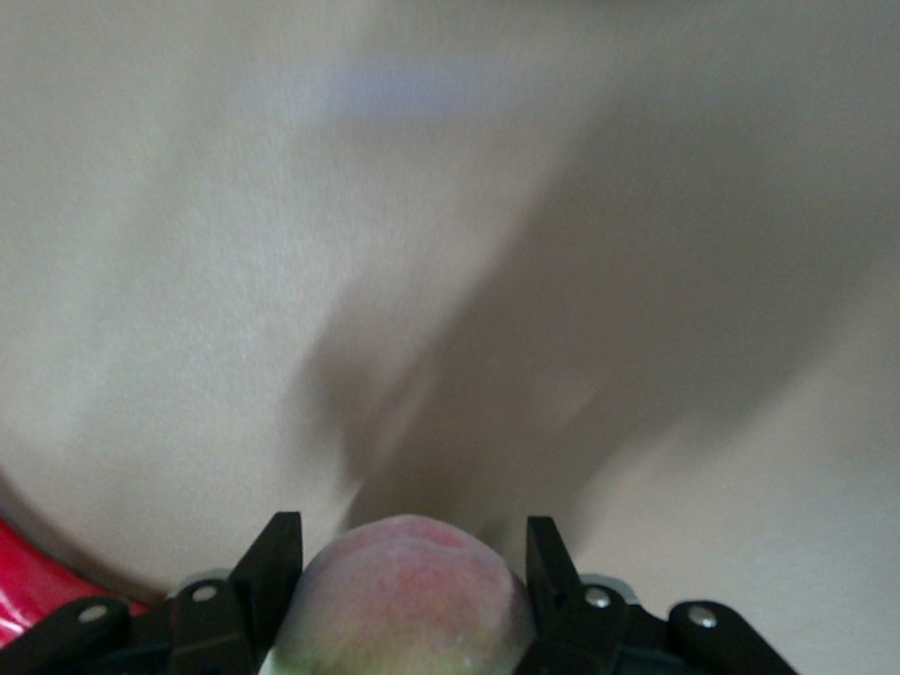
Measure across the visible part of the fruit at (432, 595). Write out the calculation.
Actual span ≈ 5.8 cm
Edges: (294, 595), (526, 595)
Span in the image = 526 - 294 = 232 px
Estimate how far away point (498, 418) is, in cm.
17.5
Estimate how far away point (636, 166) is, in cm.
15.1
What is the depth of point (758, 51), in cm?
14.2
